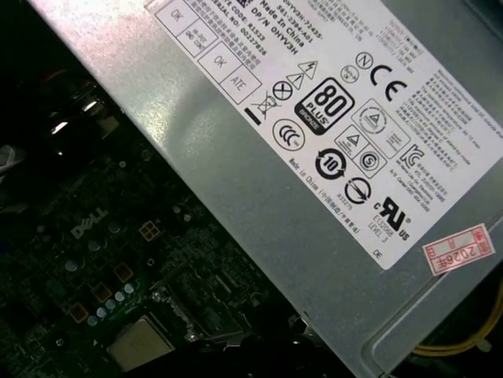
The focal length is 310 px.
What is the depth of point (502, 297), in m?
0.138
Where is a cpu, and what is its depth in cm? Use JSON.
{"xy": [141, 342], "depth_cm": 19.4}
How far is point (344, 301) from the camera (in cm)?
6.6
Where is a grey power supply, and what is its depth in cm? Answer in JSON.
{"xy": [314, 119], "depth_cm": 6.9}
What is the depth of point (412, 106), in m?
0.070
